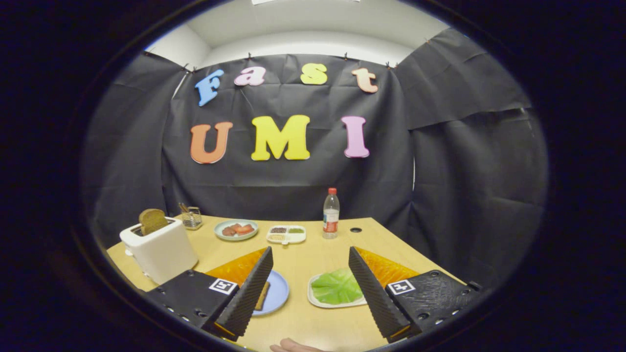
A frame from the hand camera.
What is the distance between the green leaf seen at (336, 287) and the blue plate seen at (276, 293), measured point to point? About 0.139m
At what distance from the camera does the green leaf seen at (336, 287) appear? About 0.279m
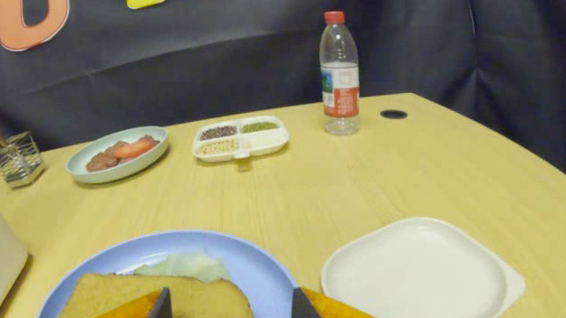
What is the distance between the spot at (226, 262) and the spot at (22, 30), measured point to point? About 0.962m
At what distance from the camera does the spot at (296, 173) appear? About 0.402m
